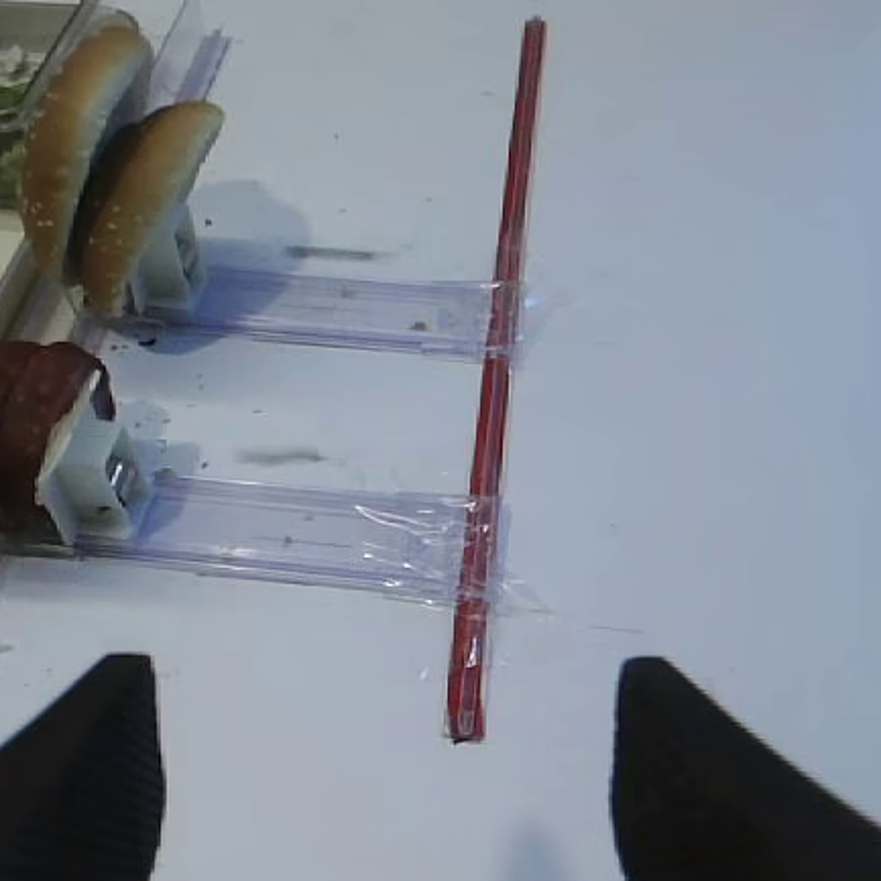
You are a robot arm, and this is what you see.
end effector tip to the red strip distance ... 7.5 inches
